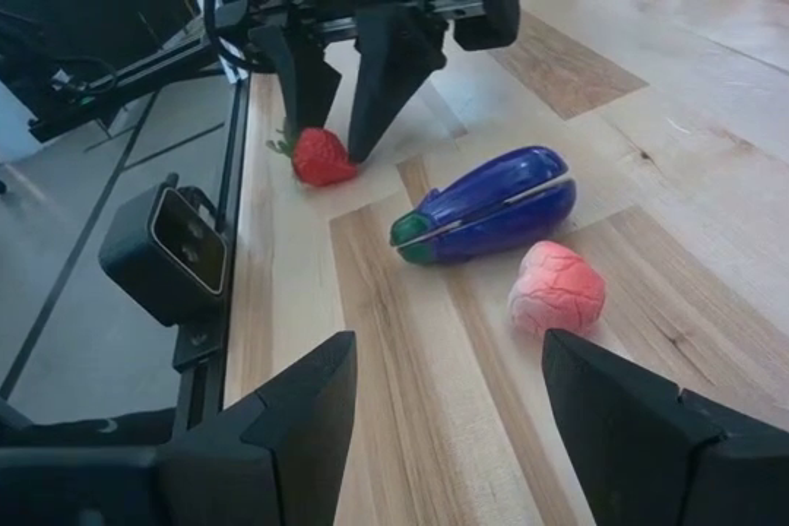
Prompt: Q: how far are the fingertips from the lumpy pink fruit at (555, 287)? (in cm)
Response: approximately 5 centimeters

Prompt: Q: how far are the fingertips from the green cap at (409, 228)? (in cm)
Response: approximately 8 centimeters

